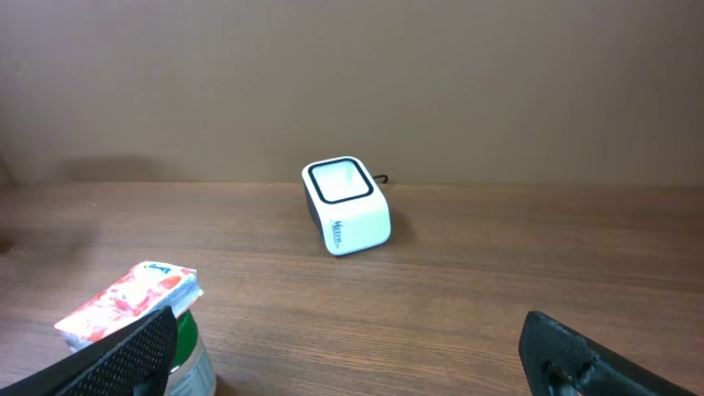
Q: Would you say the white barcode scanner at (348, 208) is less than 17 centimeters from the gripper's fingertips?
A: no
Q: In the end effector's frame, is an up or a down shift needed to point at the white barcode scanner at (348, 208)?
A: down
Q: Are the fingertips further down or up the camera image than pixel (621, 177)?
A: down
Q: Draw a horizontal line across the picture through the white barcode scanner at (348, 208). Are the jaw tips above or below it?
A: below
